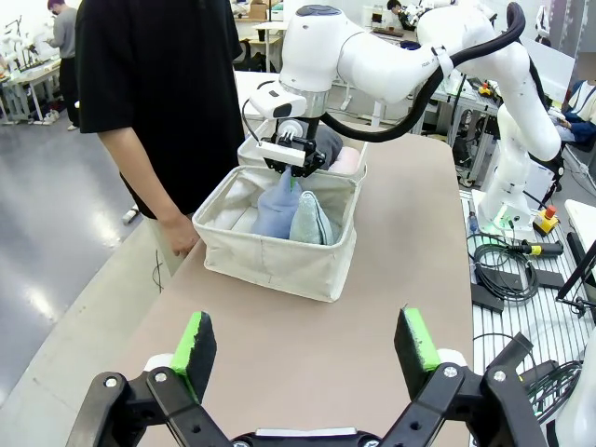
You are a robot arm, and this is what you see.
**Question:** How far does point [498, 184] lie from the point of view of this shot? Measure in feet. Round it.
**Answer:** 3 feet.

**Question:** How far does point [42, 63] lie from the point of view of this shot? Measure in feet. Round it.
**Answer:** 11 feet.

**Question:** How far does point [50, 217] lie from the point of view of this shot? Measure in feet. Round it.
**Answer:** 7 feet.

**Question:** How far does point [354, 116] lie from the point of view of this shot? Measure in feet. Round it.
**Answer:** 11 feet.

**Question:** How far does point [45, 63] lie from the point of view of this shot? Measure in feet. Round it.
**Answer:** 11 feet.

**Question:** How far does point [346, 308] lie from the point of view of this shot? Measure in feet. Round it.
**Answer:** 2 feet.

**Question:** Estimate the distance that separates point [346, 308] and point [42, 63]. Measure in feet. Round it.
**Answer:** 17 feet.

**Question:** Depth reading at point [47, 72]? Measure in feet. Round it.
**Answer:** 10 feet.

